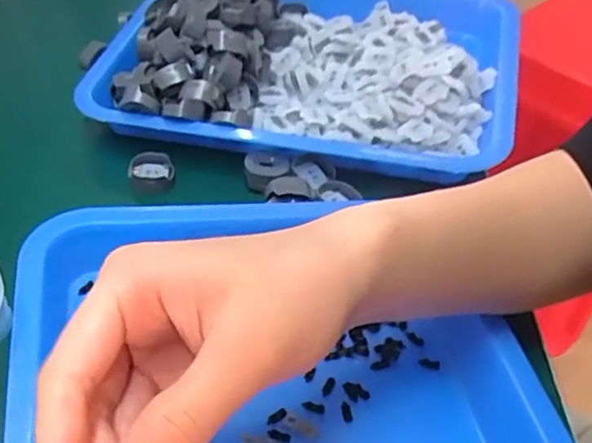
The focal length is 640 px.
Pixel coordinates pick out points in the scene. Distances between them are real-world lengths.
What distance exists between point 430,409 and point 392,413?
0.02 m

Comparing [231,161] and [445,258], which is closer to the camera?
[445,258]

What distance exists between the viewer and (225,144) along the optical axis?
0.41 m

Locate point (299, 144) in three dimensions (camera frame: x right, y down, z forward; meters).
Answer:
(0.001, -0.046, 0.400)

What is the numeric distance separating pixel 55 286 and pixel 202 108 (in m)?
0.16

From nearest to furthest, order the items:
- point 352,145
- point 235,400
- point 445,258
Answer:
point 235,400, point 445,258, point 352,145

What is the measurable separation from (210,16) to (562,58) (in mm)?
793

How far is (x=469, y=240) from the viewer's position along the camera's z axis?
10.42 inches

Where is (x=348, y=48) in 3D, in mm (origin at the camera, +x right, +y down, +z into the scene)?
(34, -120, 480)

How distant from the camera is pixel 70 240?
30.2cm

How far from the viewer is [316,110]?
43.5 cm

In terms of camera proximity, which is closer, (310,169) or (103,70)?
(310,169)

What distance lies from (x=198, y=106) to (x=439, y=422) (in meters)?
0.24

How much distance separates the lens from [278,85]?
0.46m

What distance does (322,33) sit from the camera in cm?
49.0

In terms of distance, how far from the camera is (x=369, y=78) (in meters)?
0.45

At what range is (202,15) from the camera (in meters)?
0.46

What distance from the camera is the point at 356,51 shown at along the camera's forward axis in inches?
18.73

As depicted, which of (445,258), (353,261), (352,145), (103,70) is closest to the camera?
(353,261)

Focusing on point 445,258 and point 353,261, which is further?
point 445,258

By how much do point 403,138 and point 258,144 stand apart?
0.09 m

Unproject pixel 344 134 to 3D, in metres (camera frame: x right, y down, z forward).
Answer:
(0.028, -0.051, 0.403)

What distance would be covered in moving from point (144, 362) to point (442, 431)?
0.15 meters
